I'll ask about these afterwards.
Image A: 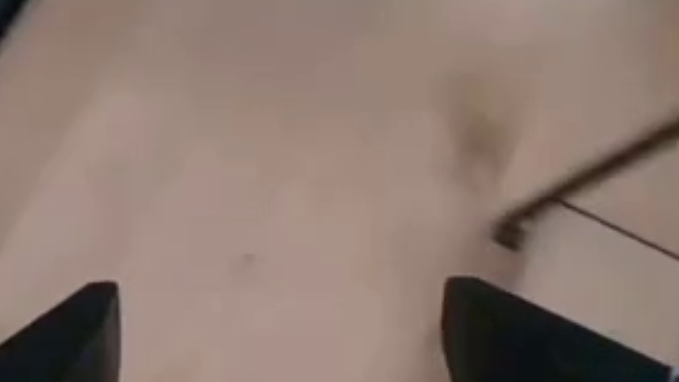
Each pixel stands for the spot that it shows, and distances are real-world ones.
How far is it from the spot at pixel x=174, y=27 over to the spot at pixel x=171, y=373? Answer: Best guess: 16.1 centimetres.
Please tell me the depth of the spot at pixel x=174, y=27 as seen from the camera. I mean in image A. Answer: The depth is 36.1 centimetres.
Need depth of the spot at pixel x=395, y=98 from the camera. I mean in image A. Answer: The spot at pixel x=395, y=98 sits about 37.6 centimetres away.
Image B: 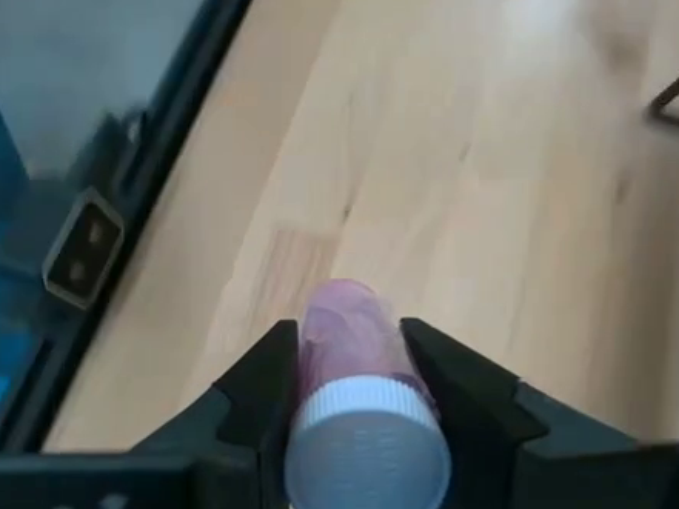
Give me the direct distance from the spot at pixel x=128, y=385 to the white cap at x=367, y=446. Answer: Around 19.2 centimetres, point to point.
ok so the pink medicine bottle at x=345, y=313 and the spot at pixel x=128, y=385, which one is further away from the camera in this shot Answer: I'd go with the spot at pixel x=128, y=385.
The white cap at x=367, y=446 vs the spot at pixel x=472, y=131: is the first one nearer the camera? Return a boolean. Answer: True
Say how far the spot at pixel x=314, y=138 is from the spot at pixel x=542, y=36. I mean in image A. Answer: roughly 13.1 centimetres
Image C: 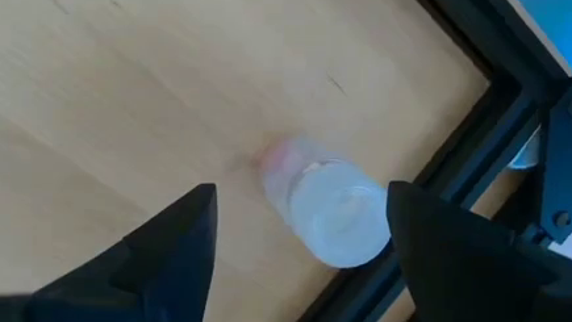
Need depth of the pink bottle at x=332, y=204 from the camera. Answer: The camera is 14.0 centimetres from the pink bottle at x=332, y=204.
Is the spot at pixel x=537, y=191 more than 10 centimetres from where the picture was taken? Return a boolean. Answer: True
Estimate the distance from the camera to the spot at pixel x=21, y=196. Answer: Roughly 16.3 centimetres.
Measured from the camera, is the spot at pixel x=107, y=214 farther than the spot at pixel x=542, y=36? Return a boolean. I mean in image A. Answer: False
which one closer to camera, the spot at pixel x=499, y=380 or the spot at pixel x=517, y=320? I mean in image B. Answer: It's the spot at pixel x=499, y=380.
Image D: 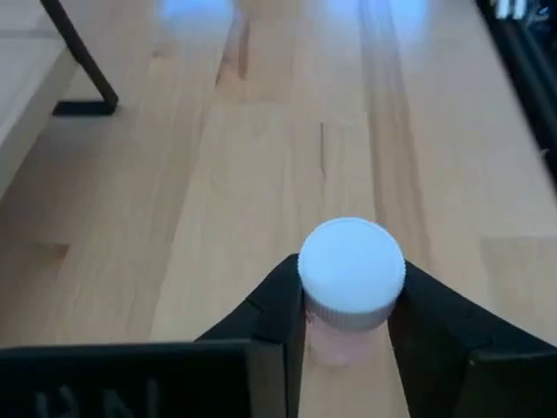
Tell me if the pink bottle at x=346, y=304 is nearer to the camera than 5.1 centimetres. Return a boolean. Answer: False
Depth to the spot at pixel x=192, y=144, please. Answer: The camera is 21.4 centimetres from the spot at pixel x=192, y=144.
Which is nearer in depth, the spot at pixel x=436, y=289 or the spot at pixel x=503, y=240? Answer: It's the spot at pixel x=436, y=289.
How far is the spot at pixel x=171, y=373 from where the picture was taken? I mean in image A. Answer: 31.7 centimetres or so.
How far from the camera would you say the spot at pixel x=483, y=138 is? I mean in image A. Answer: It's roughly 38.2 centimetres from the lens.
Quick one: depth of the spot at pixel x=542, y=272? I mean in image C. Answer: Roughly 6.8 centimetres from the viewpoint.
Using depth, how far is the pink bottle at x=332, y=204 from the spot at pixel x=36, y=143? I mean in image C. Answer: 11.5 centimetres or so.
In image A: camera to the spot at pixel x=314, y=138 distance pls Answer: Roughly 36.1 centimetres from the viewpoint.
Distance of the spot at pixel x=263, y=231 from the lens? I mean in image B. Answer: 25.9 centimetres.
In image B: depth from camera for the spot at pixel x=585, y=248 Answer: The camera is 27.4 centimetres from the spot at pixel x=585, y=248.
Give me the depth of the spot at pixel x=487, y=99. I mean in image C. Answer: The camera is 21.3 centimetres from the spot at pixel x=487, y=99.
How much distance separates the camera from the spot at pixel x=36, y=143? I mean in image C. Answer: Close to 16.0 centimetres.
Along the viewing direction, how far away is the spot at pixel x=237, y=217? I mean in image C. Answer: 19.3 centimetres.
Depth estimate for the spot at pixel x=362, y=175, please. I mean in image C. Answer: Looks like 14.5 centimetres.
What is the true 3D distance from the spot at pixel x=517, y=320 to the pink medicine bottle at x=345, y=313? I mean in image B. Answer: That's roughly 17.4 centimetres.
